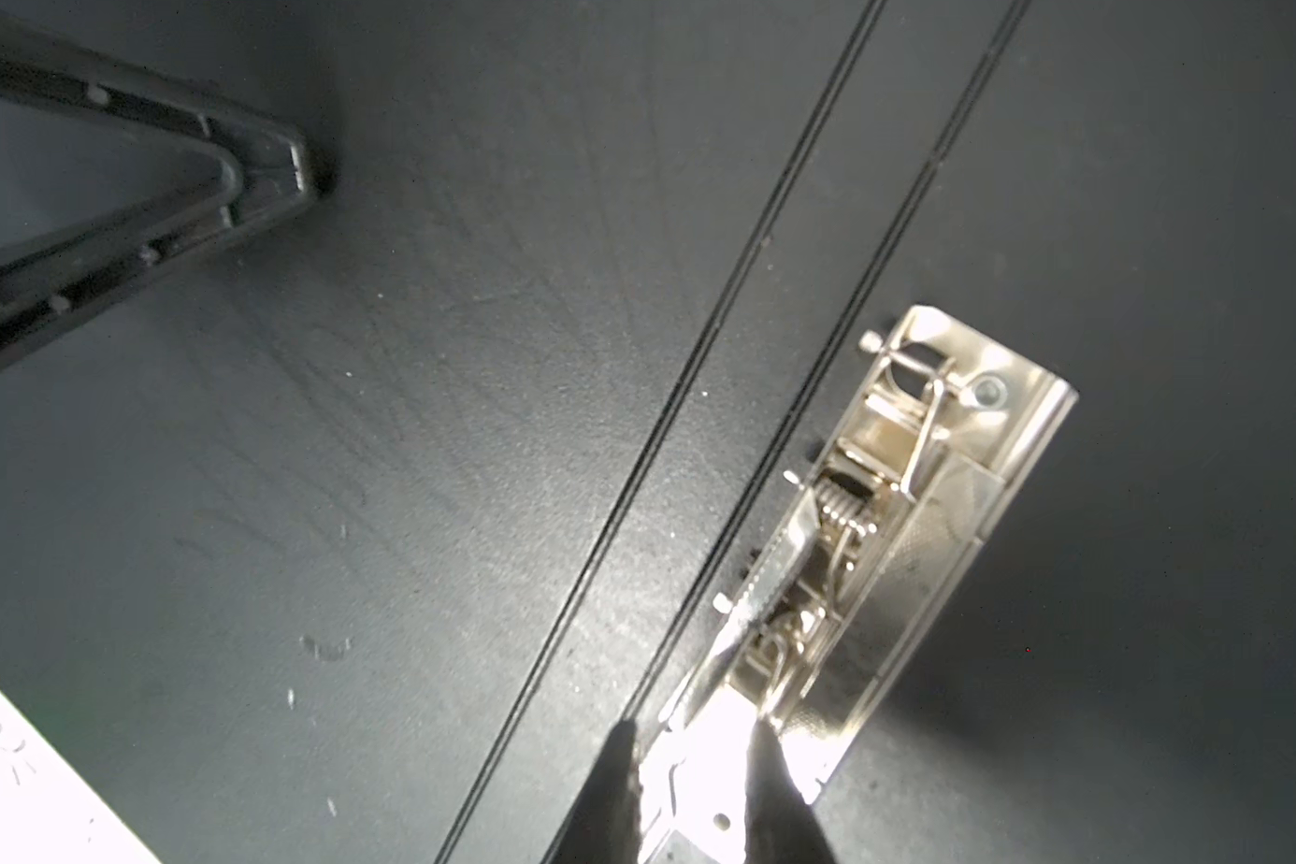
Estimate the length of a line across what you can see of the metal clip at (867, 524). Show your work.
Physical size ≈ 10.3 cm
Endpoints: (670, 833), (988, 338)
Size in the image = √((988 − 670)² + (833 − 338)²) = 588 px
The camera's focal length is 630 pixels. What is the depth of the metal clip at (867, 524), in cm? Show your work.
Depth = focal length × physical size / size in the image = 630 × 10.3 / 588 = 11.0 cm
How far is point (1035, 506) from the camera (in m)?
0.099
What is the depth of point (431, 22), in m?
0.126
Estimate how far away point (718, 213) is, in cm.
11.1
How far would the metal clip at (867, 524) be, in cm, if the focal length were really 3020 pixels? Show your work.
Depth = focal length × physical size / size in the image = 3020 × 10.3 / 588 = 52.9 cm
